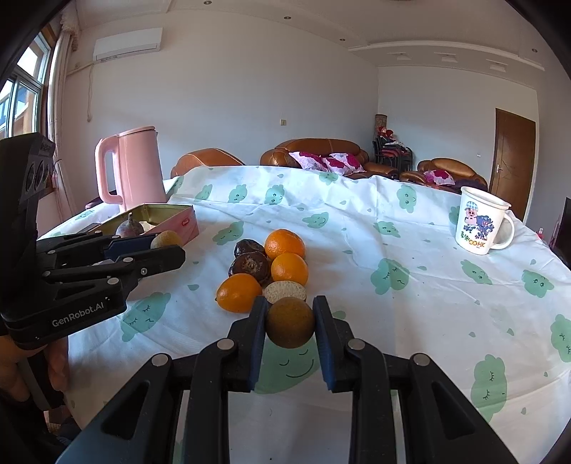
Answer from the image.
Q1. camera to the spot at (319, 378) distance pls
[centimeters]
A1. 13.1 centimeters

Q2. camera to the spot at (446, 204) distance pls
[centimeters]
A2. 36.5 centimeters

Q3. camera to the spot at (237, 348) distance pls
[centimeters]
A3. 7.5 centimeters

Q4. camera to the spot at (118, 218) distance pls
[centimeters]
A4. 30.7 centimeters

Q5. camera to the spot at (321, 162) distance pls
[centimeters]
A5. 255.6 centimeters

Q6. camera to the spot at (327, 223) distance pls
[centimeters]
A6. 36.7 centimeters

